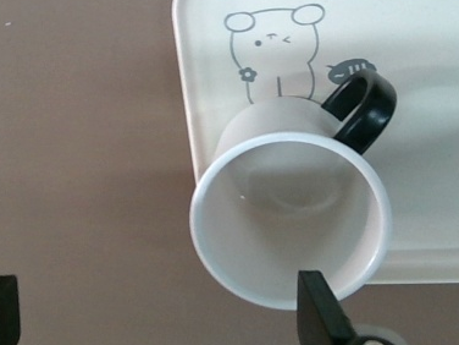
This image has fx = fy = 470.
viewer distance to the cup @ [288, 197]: 12 in
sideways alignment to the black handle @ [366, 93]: Right: 4 in
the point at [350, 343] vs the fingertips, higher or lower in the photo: Lower
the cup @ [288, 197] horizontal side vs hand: Right
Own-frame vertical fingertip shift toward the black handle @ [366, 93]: Up
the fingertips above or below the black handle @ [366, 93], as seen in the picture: Below
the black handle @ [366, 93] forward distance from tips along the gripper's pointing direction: 3 in
